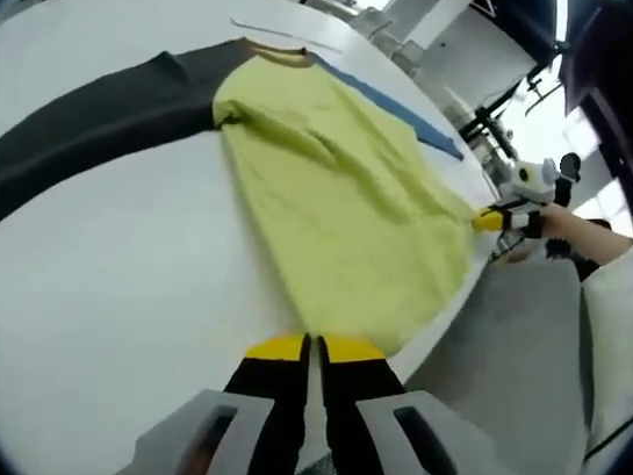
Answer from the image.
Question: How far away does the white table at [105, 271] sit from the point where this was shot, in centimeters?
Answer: Approximately 9.7 cm.

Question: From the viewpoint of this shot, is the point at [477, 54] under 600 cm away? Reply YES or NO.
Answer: YES

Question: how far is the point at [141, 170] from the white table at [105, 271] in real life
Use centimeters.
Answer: Approximately 7.3 cm.

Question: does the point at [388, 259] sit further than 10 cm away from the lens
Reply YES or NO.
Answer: YES

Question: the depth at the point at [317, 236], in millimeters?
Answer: I'd estimate 173 mm.

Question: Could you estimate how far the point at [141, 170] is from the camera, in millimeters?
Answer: Depth: 132 mm.

